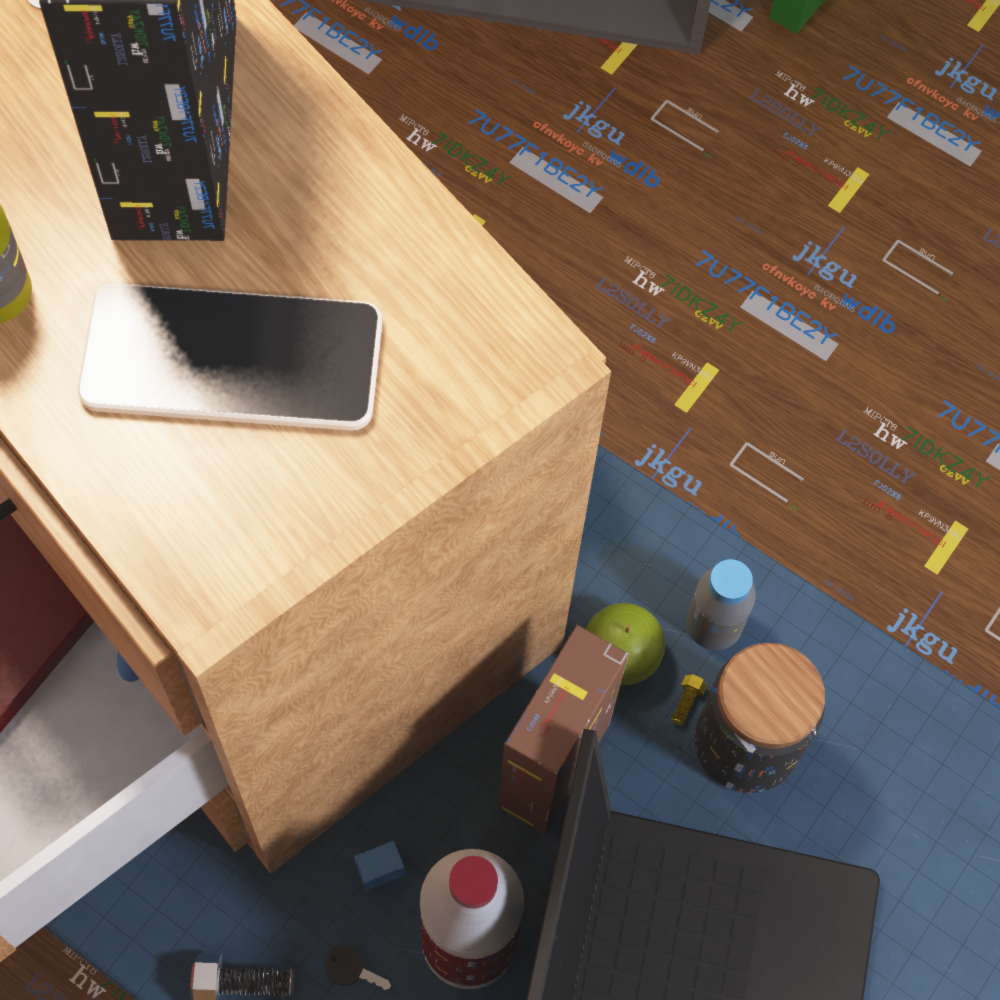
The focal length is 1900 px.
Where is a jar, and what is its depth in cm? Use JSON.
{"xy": [759, 717], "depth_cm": 128.9}
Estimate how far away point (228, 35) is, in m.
1.068
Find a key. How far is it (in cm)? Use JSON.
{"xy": [350, 968], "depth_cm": 133.2}
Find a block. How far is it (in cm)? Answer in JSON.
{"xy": [380, 865], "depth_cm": 134.0}
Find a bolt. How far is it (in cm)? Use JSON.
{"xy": [688, 697], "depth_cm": 141.1}
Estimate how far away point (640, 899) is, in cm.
134.8
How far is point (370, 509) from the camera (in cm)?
98.8
